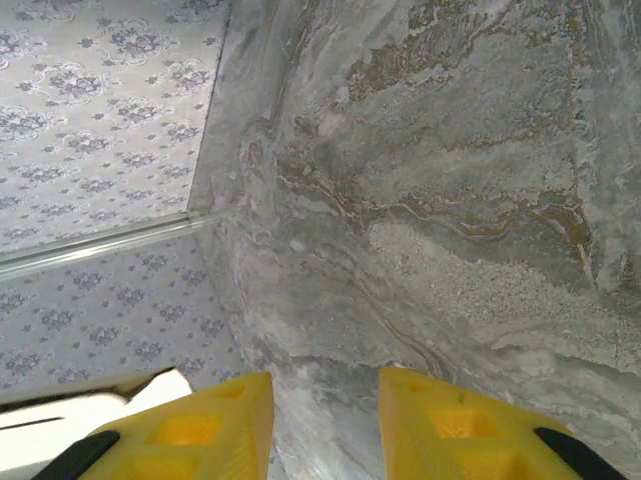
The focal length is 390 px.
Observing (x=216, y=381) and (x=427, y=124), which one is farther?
(x=216, y=381)

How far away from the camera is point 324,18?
296mm

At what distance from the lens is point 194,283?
0.845m

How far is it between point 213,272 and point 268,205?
380 millimetres

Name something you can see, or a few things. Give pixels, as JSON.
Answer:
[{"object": "paper box", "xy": [60, 425]}]

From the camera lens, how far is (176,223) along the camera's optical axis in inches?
33.83

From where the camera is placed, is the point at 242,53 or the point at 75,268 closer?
the point at 242,53

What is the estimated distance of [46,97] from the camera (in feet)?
1.430

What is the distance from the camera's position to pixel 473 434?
7.2cm

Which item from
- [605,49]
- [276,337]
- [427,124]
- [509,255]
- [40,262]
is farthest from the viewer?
[40,262]

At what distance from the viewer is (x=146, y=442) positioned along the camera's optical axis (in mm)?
62

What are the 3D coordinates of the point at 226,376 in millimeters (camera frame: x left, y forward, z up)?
(195, 799, -279)

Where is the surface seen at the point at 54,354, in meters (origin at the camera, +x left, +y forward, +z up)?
(0.485, 0.703, -0.207)

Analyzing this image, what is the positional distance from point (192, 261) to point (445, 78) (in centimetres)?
74.5

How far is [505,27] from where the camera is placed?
18.5cm

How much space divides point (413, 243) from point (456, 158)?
73 millimetres

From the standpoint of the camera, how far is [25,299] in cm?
71.6

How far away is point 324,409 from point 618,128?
452mm
